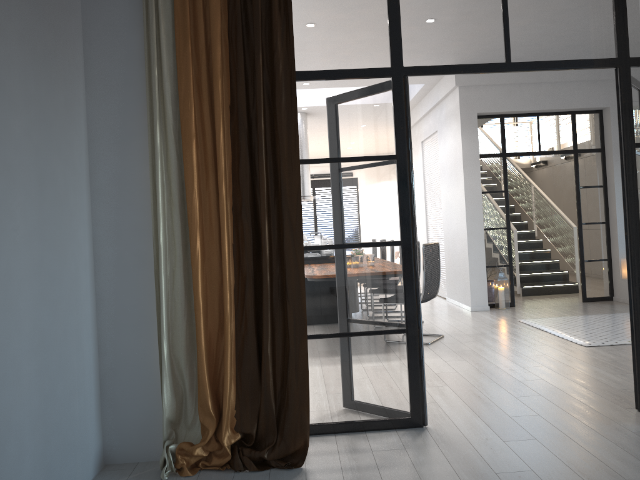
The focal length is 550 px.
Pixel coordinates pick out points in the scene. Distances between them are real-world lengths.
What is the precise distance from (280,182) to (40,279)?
3.98 feet

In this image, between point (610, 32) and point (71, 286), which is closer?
point (71, 286)

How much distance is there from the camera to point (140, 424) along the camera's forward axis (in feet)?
9.85

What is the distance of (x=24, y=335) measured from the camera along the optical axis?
2206 mm

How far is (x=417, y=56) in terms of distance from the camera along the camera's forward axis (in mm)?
3323

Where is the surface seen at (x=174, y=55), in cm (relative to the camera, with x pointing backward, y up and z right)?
(-301, 92, -79)

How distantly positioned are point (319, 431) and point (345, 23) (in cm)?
242

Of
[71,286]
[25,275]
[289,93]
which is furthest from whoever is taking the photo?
[289,93]

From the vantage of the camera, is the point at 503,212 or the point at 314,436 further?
the point at 503,212

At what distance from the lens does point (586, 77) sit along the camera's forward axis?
7.61 meters

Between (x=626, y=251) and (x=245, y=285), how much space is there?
91.0 inches

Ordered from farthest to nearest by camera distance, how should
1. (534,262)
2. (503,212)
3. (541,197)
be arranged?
(541,197) > (534,262) > (503,212)

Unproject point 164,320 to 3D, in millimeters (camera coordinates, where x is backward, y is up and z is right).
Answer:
(-2879, -493, -810)

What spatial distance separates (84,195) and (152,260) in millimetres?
492

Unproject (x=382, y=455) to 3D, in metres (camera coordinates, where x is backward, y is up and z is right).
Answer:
(-2.92, -1.21, 0.33)

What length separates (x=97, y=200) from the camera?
301 cm

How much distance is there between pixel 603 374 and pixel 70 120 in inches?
158

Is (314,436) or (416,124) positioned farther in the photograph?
(416,124)

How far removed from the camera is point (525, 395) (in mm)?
3776

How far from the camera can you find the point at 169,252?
9.70 feet

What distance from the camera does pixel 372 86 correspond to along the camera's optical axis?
10.9 feet

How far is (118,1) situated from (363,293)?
214cm

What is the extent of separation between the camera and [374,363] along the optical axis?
3286 mm
